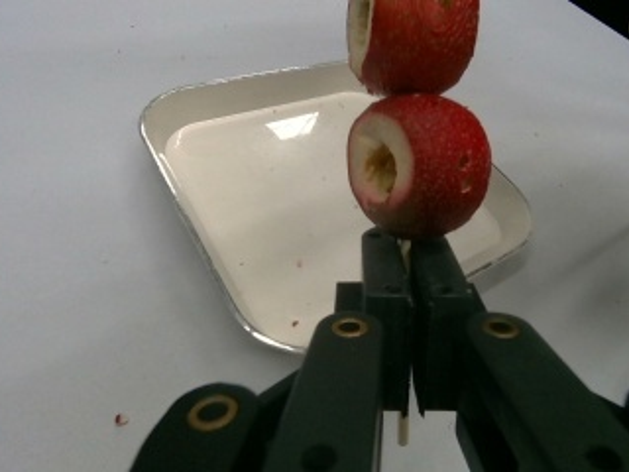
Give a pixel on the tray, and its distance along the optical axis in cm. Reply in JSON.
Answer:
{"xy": [234, 185], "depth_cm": 20.2}

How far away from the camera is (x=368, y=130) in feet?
0.289

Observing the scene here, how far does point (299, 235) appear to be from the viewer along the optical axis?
190mm

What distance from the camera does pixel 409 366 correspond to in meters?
0.078

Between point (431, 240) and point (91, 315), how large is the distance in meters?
0.127

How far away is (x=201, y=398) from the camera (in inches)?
2.44

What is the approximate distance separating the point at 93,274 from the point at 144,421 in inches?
2.38

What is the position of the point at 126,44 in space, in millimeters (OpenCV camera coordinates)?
(-109, -112, 260)

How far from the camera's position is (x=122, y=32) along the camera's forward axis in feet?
0.873

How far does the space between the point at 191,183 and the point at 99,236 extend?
4.4cm

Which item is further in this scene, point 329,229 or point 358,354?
point 329,229

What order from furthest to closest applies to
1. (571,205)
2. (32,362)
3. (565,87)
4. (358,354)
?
1. (565,87)
2. (571,205)
3. (32,362)
4. (358,354)

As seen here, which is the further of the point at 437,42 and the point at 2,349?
the point at 2,349

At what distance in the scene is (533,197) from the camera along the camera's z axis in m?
0.232

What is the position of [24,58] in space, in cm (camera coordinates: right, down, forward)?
(-15.1, -9.3, 23.8)

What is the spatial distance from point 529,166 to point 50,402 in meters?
0.259

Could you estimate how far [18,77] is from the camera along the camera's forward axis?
22.9cm

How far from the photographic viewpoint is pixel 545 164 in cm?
25.4
